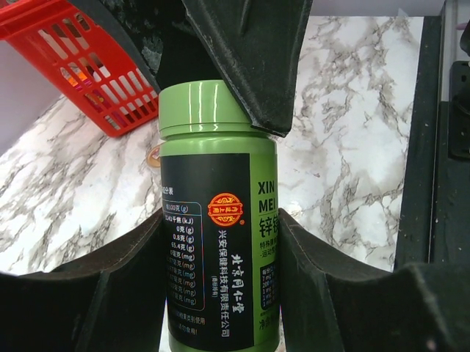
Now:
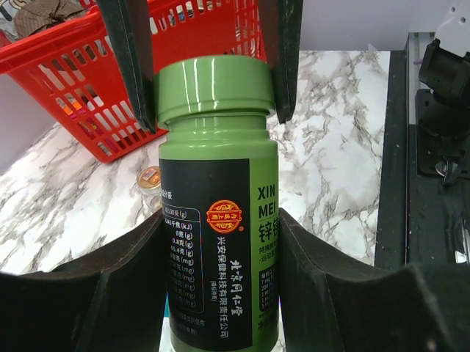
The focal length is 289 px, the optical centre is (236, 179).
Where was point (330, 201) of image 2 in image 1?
[350, 184]
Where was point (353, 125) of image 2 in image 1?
[378, 101]
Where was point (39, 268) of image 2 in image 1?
[49, 245]
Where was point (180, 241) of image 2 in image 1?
moved
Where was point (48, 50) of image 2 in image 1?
[48, 14]
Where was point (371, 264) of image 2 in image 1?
[393, 253]
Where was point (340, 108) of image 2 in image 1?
[364, 81]
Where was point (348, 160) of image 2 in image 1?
[371, 140]
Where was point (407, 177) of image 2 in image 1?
[436, 160]
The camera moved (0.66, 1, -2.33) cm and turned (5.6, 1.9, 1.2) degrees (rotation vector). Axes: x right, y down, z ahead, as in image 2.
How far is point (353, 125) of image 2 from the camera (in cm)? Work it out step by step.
Match in image 1: (378, 101)
Lens distortion: small
Without the rotation = (378, 101) rotated by (-5.6, -1.9, -1.2) degrees = (362, 129)
Shift in x = 362 - 353 = 9 px, too small to triangulate
Depth by eye ≈ 49.5 cm
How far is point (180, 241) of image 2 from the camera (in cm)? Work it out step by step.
Match in image 1: it moved, so can't triangulate
Depth by eye ≈ 10.5 cm
